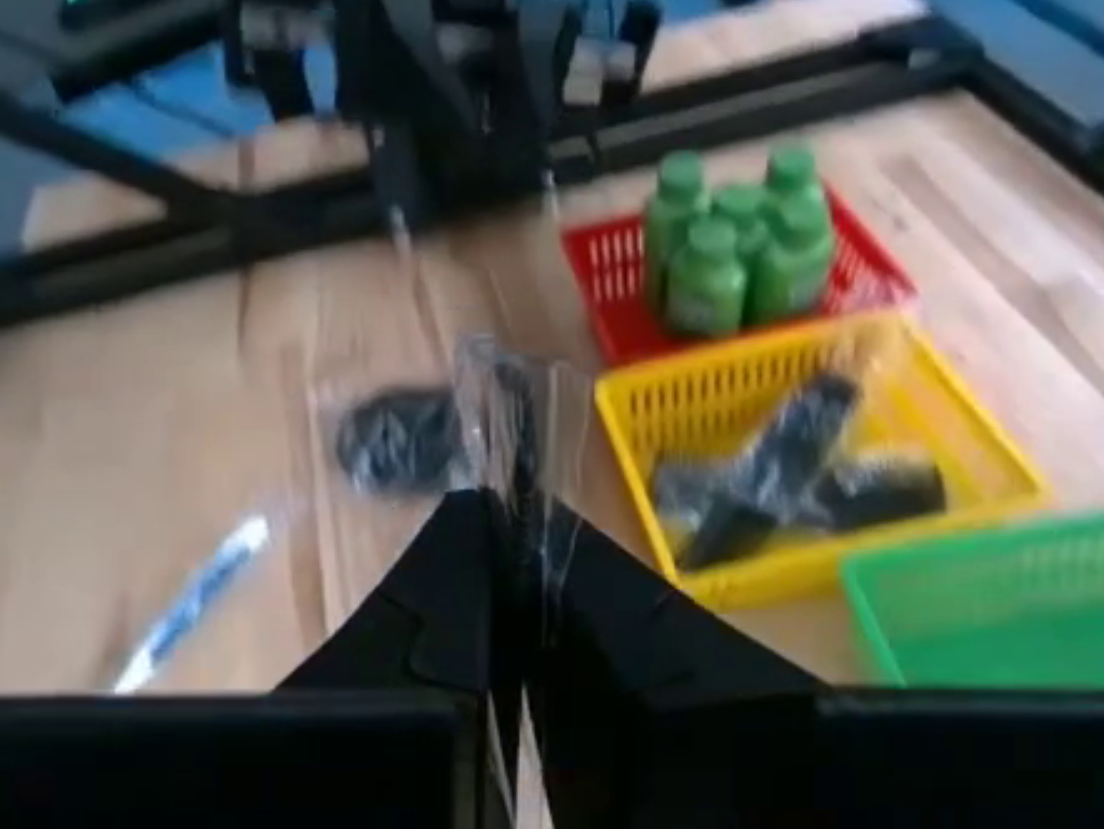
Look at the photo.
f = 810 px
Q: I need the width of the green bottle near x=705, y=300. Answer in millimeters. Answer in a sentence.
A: The estimated width of the green bottle near x=705, y=300 is 36 millimeters.
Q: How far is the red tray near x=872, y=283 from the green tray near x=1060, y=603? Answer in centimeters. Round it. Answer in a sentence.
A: The red tray near x=872, y=283 and the green tray near x=1060, y=603 are 17 centimeters apart.
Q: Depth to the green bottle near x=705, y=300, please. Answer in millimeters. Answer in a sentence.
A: Seen from the camera, the green bottle near x=705, y=300 lies at a depth of 393 millimeters.
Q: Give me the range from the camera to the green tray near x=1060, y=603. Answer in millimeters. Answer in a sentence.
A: The green tray near x=1060, y=603 is at a depth of 330 millimeters.
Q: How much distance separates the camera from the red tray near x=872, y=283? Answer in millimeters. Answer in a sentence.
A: The camera sees the red tray near x=872, y=283 at a depth of 412 millimeters.
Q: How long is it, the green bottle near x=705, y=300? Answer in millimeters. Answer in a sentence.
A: Physically, the green bottle near x=705, y=300 is about 59 millimeters in length.
